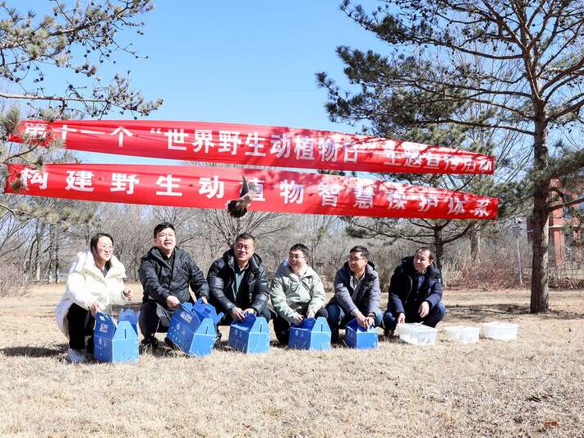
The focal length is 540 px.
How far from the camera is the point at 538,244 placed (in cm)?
860

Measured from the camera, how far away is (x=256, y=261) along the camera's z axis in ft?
16.7

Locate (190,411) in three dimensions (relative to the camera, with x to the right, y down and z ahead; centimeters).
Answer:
(-55, 103, 291)

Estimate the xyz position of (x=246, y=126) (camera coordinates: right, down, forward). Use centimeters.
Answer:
(-57, -114, 675)

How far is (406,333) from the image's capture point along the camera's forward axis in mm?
5234

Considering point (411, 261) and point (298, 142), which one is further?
point (298, 142)

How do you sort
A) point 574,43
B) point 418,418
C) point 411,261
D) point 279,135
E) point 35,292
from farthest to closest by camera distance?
point 35,292, point 574,43, point 279,135, point 411,261, point 418,418

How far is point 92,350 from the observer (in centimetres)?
434

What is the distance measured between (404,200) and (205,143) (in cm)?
275

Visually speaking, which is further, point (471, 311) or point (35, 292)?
point (35, 292)

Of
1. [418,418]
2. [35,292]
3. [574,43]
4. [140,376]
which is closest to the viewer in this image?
[418,418]

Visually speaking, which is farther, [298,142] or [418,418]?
[298,142]

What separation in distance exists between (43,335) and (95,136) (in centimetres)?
227

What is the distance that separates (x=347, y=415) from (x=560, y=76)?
6877 millimetres

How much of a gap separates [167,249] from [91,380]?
144 centimetres

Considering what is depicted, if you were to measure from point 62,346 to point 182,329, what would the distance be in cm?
141

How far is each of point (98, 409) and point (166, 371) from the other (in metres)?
0.87

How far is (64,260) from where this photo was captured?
25.0 meters

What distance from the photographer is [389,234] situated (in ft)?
43.6

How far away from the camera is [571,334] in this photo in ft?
19.4

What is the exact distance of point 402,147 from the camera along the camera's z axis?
7475 millimetres

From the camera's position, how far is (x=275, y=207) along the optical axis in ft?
22.0

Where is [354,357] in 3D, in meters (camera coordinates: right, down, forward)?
(0.51, 1.12, 4.41)
